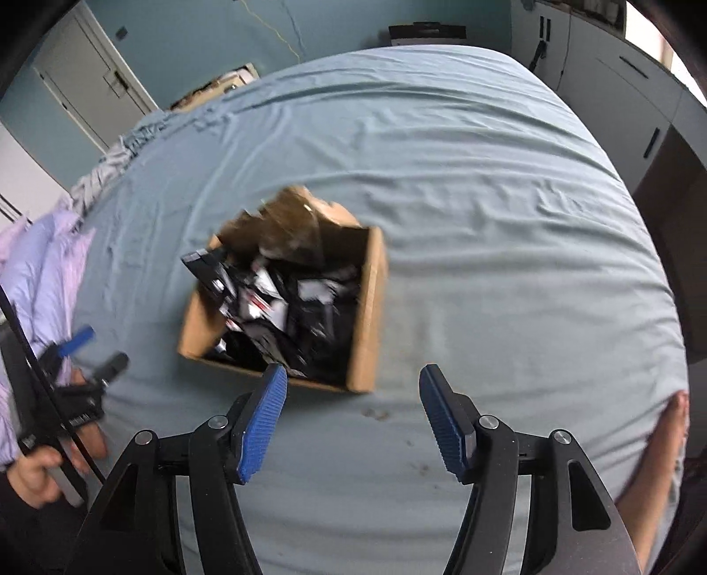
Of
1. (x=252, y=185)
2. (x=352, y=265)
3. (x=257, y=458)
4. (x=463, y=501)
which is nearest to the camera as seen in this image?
(x=257, y=458)

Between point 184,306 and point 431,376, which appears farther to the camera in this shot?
point 184,306

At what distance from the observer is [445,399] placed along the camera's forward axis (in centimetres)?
8.6

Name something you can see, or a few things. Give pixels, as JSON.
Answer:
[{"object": "door", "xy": [89, 84]}, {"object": "lilac duvet", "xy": [40, 274]}]

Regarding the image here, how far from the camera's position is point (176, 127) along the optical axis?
2.000 feet

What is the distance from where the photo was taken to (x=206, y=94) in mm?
973

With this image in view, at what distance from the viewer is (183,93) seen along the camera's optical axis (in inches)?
46.52

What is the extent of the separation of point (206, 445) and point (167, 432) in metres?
0.217

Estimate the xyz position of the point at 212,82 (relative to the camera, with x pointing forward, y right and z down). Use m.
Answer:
(1.072, -0.754, -1.216)

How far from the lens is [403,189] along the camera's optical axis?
9.49 inches

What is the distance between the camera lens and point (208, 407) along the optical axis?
205 millimetres

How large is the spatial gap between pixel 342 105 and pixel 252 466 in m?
0.417

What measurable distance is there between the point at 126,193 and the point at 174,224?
40.8 cm

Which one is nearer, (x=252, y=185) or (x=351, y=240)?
(x=351, y=240)

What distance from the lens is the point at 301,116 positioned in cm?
34.7

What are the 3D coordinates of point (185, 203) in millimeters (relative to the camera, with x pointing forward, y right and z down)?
(348, -242, -141)

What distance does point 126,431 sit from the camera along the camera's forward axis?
0.730 ft

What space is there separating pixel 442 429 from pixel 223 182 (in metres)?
0.382
